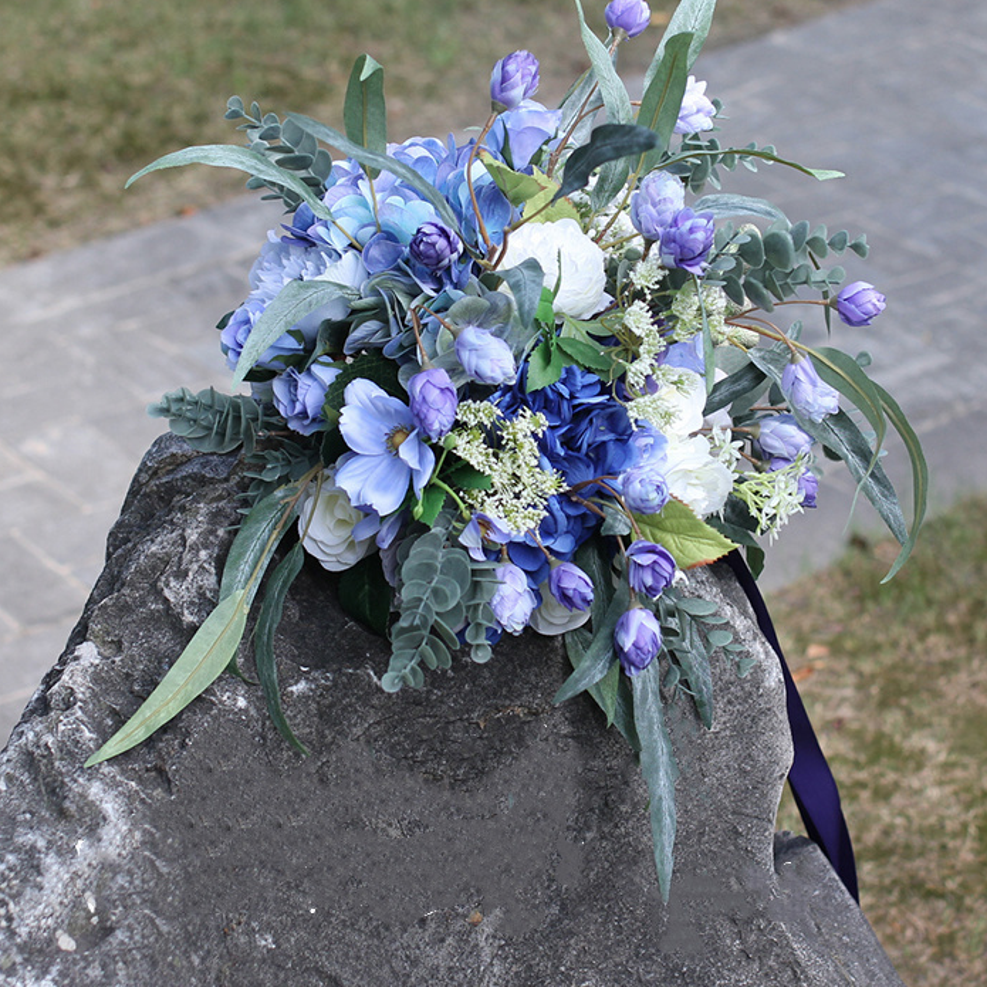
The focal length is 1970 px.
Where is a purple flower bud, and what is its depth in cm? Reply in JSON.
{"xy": [433, 401], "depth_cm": 94.7}
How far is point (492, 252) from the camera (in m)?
1.01
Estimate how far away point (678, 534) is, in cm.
102.0
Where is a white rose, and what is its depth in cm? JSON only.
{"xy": [573, 259], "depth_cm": 101.5}
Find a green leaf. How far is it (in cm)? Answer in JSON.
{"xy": [656, 769], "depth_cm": 104.5}
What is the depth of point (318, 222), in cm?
105.2
